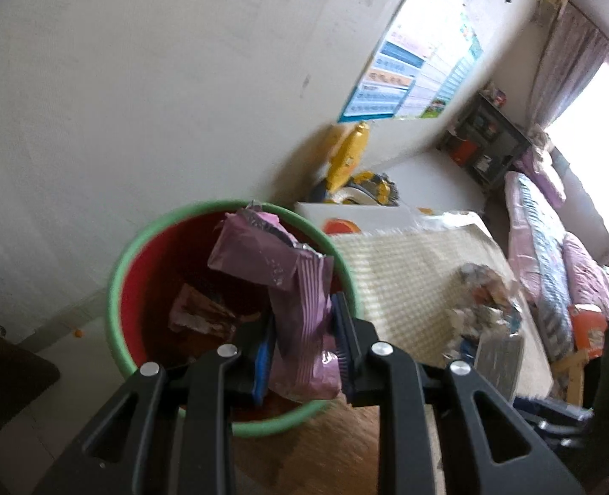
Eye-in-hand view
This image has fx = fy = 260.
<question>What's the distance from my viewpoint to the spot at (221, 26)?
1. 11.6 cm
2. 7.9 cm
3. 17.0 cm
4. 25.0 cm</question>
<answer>4. 25.0 cm</answer>
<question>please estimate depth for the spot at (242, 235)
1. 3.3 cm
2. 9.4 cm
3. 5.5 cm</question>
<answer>2. 9.4 cm</answer>
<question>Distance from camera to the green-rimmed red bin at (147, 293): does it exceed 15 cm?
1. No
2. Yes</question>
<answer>2. Yes</answer>
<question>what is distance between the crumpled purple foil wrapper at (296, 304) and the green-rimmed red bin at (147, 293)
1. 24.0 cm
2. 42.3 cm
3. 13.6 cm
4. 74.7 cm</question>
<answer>1. 24.0 cm</answer>
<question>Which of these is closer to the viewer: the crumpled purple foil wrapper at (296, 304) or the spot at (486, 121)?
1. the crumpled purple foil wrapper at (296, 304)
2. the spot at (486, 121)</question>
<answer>1. the crumpled purple foil wrapper at (296, 304)</answer>
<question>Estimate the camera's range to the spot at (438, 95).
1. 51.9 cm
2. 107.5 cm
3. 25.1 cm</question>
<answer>2. 107.5 cm</answer>
